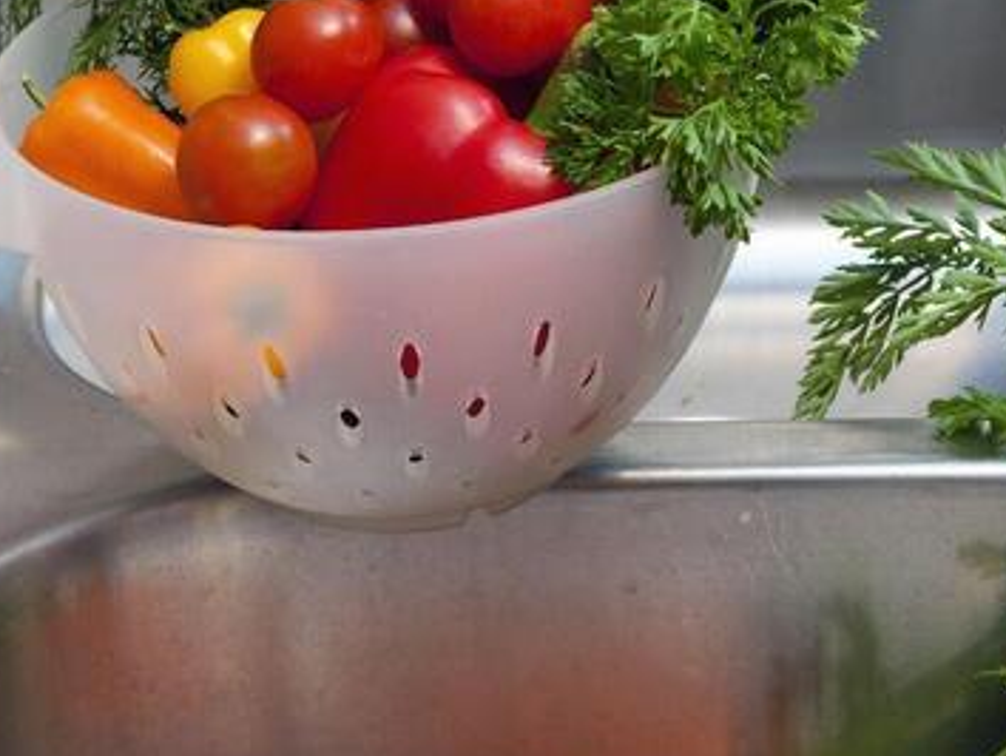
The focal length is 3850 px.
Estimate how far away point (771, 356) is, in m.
1.232
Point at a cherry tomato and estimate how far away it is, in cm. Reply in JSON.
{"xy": [518, 9], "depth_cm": 87.7}
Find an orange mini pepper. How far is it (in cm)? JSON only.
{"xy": [109, 146], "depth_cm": 88.6}
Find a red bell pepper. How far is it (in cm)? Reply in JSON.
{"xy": [430, 152], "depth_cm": 86.5}
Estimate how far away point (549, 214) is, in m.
0.859
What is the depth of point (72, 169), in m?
0.886
